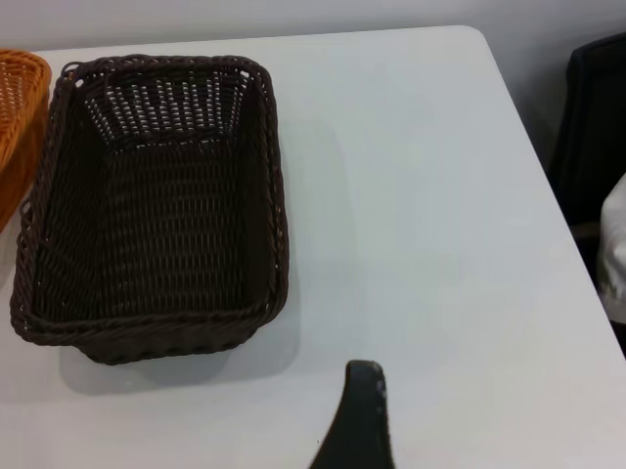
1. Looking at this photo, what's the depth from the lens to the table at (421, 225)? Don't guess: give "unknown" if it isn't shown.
Approximately 56.8 centimetres
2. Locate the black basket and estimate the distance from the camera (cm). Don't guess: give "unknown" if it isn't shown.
(156, 195), 58.4 centimetres
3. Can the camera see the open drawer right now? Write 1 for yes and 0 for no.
0
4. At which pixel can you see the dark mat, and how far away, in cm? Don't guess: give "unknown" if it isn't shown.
unknown
